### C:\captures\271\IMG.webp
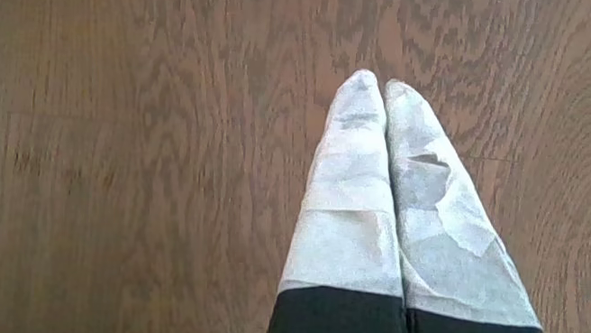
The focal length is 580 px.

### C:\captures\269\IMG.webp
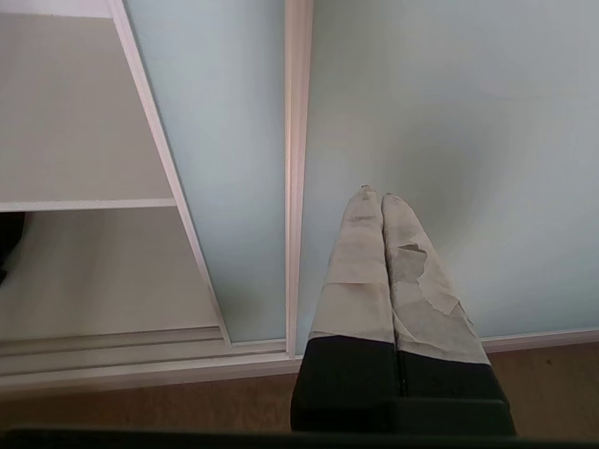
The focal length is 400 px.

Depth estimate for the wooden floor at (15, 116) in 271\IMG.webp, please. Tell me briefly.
The wooden floor at (15, 116) in 271\IMG.webp sits about 59.3 cm away.
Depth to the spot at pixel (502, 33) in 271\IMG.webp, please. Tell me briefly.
Close to 56.9 cm.
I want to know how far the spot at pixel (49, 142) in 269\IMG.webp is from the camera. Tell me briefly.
Around 66.4 cm.
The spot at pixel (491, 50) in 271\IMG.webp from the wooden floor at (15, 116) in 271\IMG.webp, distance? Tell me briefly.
Around 48.5 cm.
